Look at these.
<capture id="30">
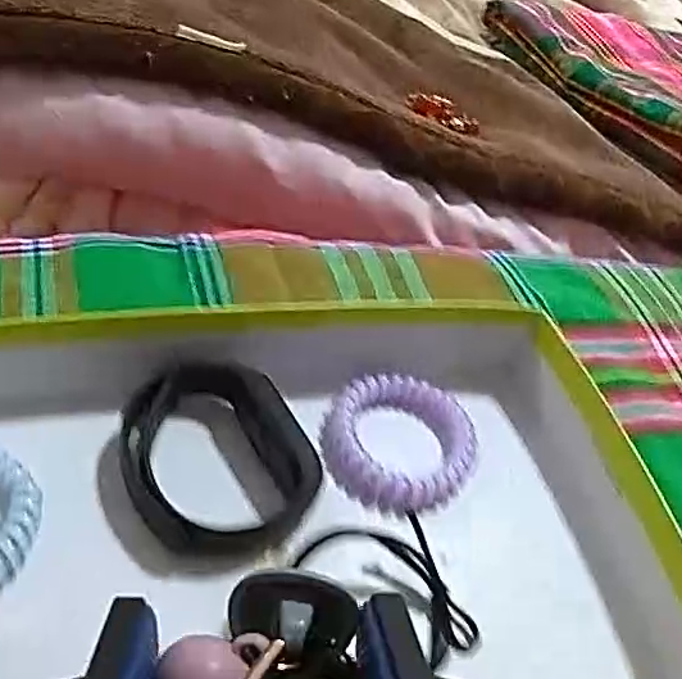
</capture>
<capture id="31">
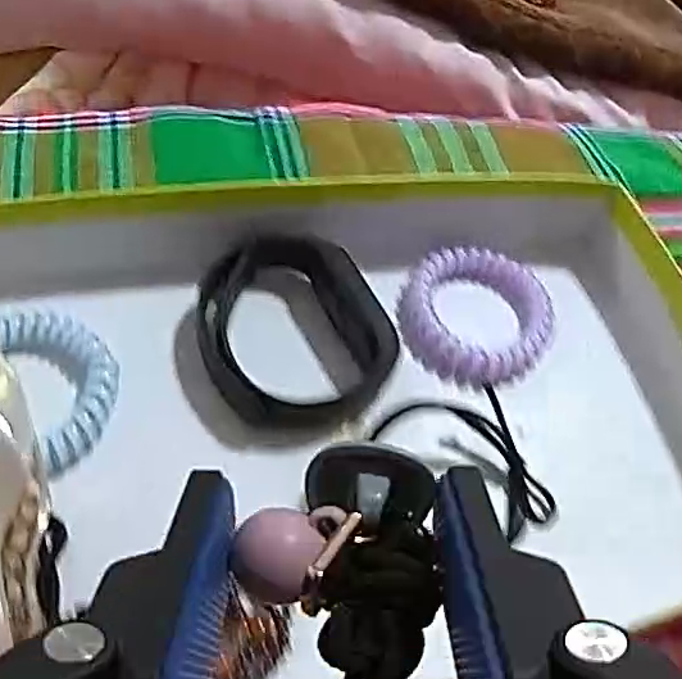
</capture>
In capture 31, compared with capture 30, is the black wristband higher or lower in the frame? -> higher
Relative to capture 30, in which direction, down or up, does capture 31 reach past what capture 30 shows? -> down
